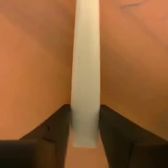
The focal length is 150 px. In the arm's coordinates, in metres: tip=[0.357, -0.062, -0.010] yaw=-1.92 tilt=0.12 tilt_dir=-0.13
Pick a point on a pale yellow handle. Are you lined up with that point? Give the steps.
Pale yellow handle: at (86, 70)
Spot straight below the gripper: (86, 110)
Gap right in the image ≈ -0.002 m
Gap up in the image ≈ 0.030 m
Image right, in the arm's axes = (cos(yaw), sin(yaw)) = (cos(-1.92), sin(-1.92)) = (-0.342, -0.940)
Image up, in the arm's axes = (-sin(yaw), cos(yaw)) = (0.940, -0.342)
Move = gap right × image right + gap up × image up = -0.002 × (-0.342, -0.940) + 0.030 × (0.940, -0.342) = (0.029, -0.008) m
Goal = tip + move = (0.357, -0.062) + (0.029, -0.008) = (0.386, -0.070) m
Distance to move = √(0.029² + (-0.008)²) = 0.030 m
Lined up (within 0.02 m)? 0.030 ≥ 0.02, so no
